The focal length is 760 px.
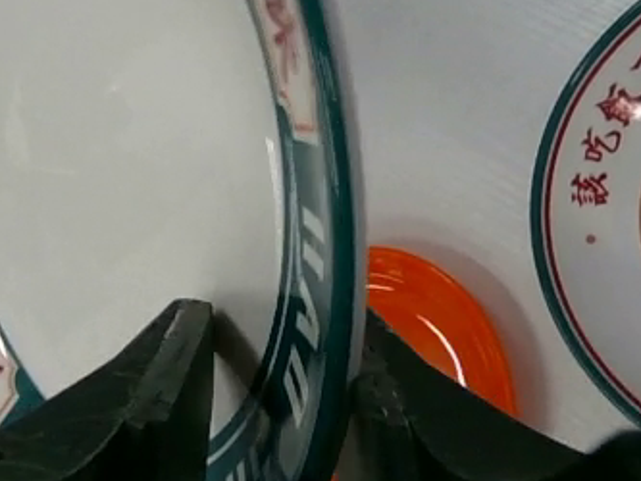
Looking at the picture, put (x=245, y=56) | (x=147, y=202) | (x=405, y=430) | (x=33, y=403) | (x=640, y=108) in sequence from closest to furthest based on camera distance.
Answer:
(x=405, y=430) < (x=245, y=56) < (x=147, y=202) < (x=33, y=403) < (x=640, y=108)

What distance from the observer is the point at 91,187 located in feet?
0.58

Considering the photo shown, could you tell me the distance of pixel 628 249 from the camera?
314 millimetres

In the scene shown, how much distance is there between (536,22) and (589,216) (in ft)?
0.31

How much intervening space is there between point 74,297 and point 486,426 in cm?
13.4

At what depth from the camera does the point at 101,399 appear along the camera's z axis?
0.297 feet

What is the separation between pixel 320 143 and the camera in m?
0.10

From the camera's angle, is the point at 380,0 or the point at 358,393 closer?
the point at 358,393

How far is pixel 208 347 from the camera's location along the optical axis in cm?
12.9

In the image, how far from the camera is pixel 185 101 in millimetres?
146

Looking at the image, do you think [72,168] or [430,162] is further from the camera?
[430,162]

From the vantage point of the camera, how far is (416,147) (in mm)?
380

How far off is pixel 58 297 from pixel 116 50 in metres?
0.07

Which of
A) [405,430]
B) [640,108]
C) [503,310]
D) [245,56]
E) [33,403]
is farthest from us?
[503,310]

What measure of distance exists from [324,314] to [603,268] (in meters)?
0.24

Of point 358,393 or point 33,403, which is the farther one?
point 33,403

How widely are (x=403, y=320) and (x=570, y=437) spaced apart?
0.294ft

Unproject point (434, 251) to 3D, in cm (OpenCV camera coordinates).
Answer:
(5.4, 0.5, 37.1)

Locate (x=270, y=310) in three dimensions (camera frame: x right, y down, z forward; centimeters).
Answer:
(-0.9, 1.2, 13.3)

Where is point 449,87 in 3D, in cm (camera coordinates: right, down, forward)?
(6.2, -7.4, 37.0)

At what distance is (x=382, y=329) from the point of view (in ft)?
0.40

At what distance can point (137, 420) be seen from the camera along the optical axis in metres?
0.08

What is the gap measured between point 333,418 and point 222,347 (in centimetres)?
4.6
